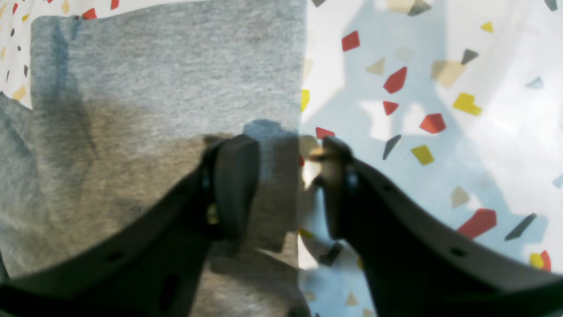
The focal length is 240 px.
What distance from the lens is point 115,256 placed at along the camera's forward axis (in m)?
0.056

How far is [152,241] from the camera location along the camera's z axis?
0.061 metres

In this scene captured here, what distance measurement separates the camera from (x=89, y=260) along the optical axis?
53 mm

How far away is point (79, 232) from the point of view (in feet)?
0.523

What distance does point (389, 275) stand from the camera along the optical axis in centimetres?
7.2

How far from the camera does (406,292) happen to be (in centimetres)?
6.5

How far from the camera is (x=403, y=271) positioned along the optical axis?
2.55 inches
